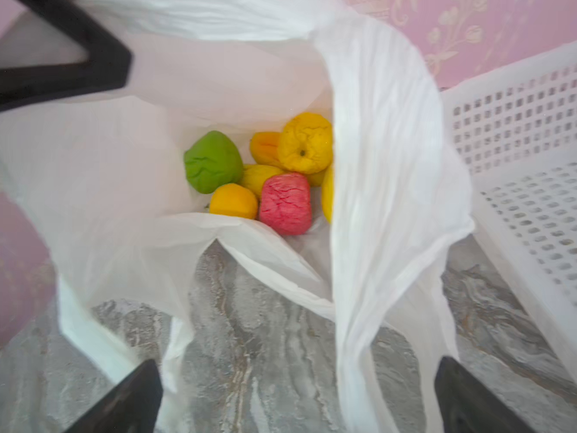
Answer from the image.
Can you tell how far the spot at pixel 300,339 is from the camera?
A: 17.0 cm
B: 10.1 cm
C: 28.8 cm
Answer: C
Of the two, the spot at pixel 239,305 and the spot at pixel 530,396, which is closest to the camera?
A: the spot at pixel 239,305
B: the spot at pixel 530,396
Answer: B
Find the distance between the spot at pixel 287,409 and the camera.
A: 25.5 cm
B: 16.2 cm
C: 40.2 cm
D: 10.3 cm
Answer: A
